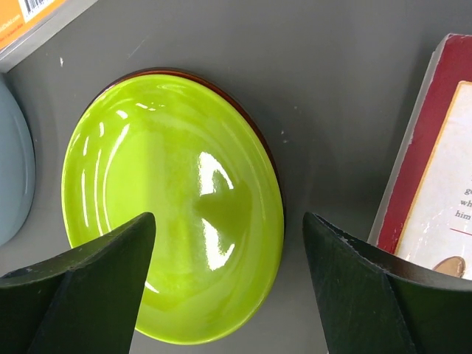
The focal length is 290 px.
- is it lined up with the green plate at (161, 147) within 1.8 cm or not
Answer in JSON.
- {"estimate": false}
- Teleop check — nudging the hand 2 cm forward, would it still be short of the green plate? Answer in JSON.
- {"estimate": true}
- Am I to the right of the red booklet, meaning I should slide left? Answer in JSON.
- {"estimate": false}
